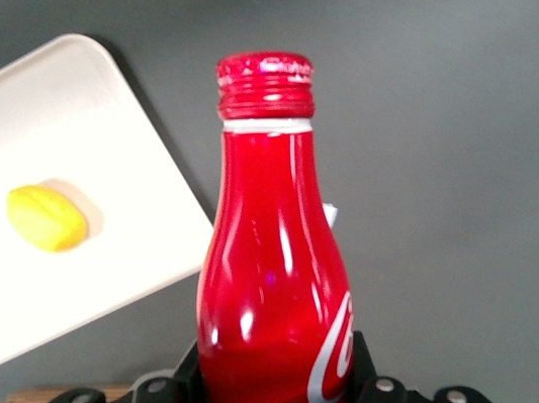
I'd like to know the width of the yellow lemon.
Approx. 5.2cm.
